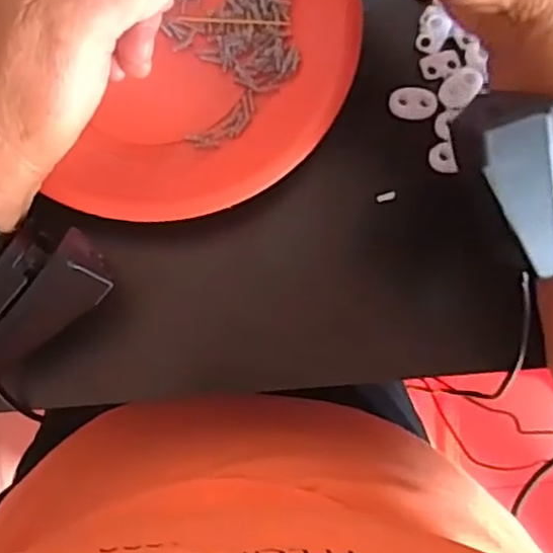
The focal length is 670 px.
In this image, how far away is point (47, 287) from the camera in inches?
10.15

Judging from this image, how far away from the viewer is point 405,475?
38.0 cm

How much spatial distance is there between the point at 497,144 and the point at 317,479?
0.18m

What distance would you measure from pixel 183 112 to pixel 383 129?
10.7cm

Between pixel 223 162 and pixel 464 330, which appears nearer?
pixel 223 162

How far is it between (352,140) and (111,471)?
22.2 cm

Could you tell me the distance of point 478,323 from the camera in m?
0.40

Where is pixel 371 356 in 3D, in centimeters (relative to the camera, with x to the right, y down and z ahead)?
(5.1, 4.7, 40.8)

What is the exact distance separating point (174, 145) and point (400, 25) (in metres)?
0.13

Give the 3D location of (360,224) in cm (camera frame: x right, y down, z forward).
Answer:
(4.3, -2.8, 39.4)

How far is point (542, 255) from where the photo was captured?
0.28 metres

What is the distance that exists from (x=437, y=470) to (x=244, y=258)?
16.3cm

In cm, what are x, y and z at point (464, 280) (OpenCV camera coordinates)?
(9.7, 0.3, 39.5)

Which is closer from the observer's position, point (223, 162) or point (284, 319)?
point (223, 162)

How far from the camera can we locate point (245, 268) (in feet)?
1.28

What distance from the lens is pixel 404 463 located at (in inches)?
15.51

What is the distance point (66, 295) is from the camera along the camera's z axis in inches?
10.43

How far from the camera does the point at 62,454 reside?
0.41 meters

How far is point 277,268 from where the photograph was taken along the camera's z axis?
39.6 cm

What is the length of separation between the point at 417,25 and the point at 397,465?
0.23 meters
